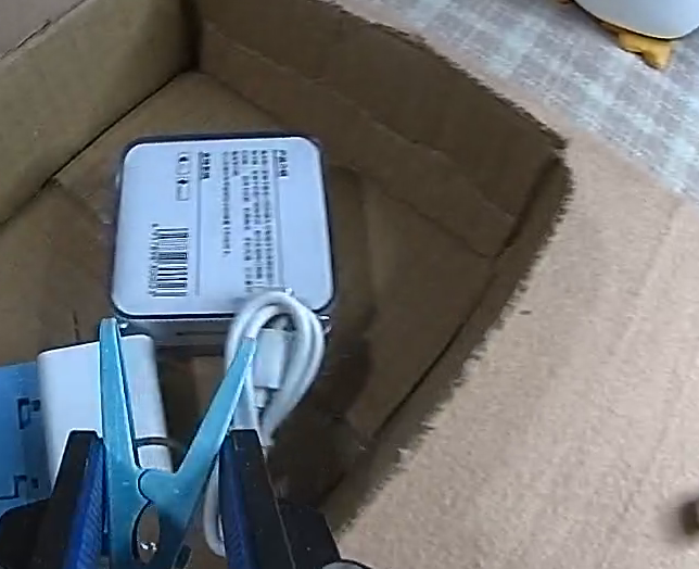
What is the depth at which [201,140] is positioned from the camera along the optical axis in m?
0.22

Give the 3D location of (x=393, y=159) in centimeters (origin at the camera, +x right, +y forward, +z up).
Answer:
(1.7, 24.3, 4.5)

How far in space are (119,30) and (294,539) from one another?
0.667 feet

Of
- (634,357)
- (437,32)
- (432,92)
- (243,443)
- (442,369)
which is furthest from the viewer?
(437,32)

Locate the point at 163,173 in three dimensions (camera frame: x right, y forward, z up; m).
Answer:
(-0.060, 0.212, 0.037)

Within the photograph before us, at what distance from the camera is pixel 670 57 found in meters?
0.33

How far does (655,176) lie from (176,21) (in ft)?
0.73

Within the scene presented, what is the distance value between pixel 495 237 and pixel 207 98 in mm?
129

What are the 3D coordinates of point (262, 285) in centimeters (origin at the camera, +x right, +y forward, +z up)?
(-2.6, 19.7, 0.0)

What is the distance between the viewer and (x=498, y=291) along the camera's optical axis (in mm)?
194

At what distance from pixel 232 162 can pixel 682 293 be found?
7.48 inches

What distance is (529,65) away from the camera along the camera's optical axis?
30.9 cm

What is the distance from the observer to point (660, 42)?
0.33 metres

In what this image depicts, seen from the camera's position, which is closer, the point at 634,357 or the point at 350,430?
the point at 350,430

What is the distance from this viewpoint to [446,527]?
0.670 ft

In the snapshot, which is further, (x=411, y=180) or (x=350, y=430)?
(x=411, y=180)

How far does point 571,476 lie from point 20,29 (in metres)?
0.31

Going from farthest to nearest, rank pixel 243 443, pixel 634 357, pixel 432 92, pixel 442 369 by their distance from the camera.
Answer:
pixel 634 357, pixel 432 92, pixel 442 369, pixel 243 443

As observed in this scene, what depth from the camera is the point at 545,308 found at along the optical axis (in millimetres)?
246

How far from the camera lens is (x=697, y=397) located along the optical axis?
0.24m

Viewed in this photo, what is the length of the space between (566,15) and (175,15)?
0.21m

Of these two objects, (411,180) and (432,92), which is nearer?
(432,92)

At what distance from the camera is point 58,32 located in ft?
0.66
